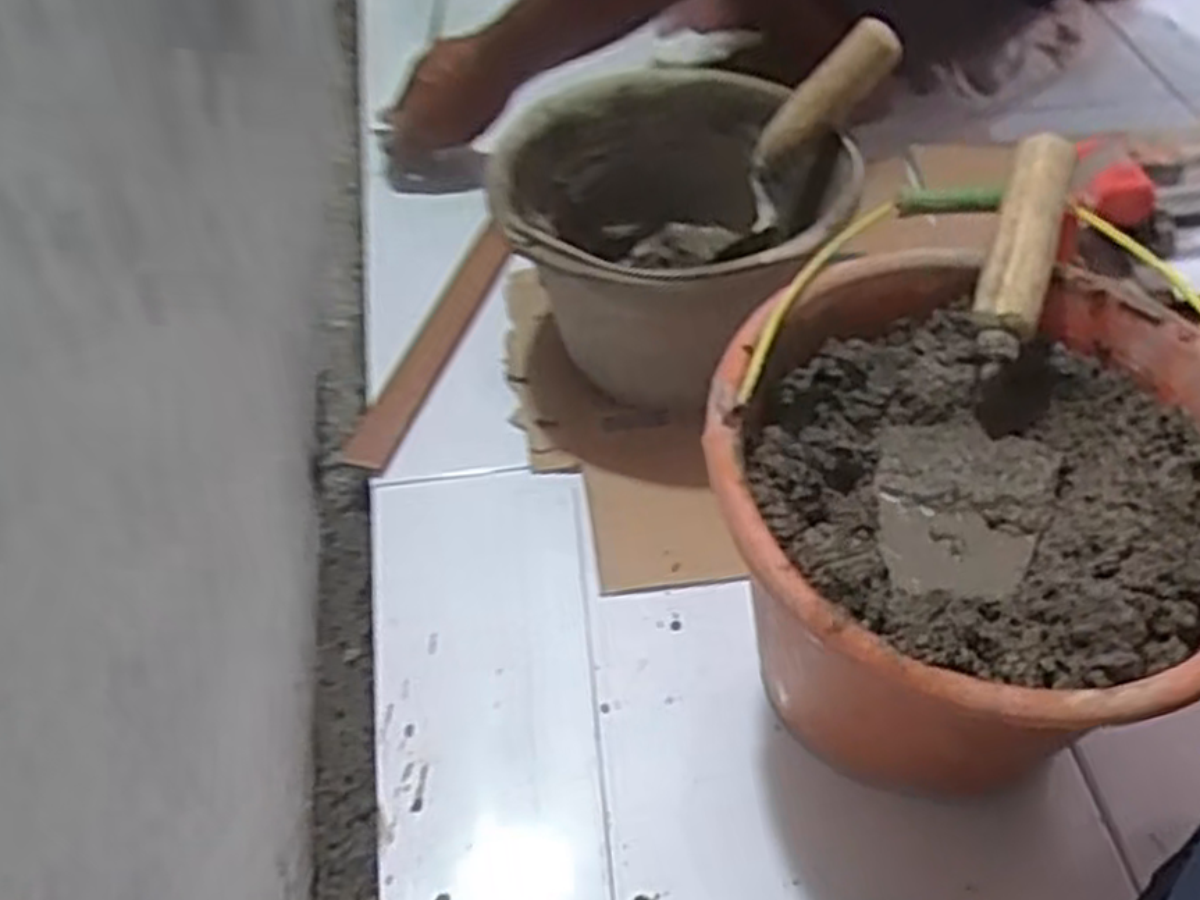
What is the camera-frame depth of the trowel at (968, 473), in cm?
56.2
